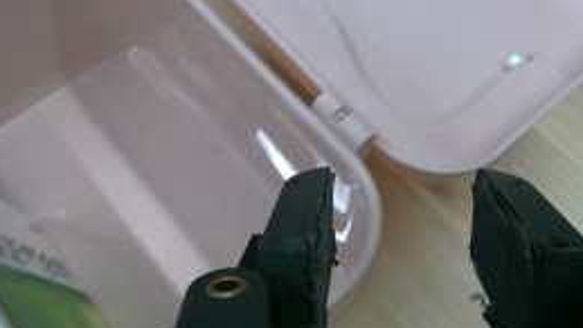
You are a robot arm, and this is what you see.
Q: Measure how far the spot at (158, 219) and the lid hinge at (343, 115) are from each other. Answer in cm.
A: 16.2
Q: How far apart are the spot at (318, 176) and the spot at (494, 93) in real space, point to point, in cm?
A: 9.8
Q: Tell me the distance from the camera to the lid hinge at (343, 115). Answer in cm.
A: 13.8
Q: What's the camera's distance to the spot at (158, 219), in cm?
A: 27.0
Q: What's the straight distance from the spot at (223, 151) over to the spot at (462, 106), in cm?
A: 14.6
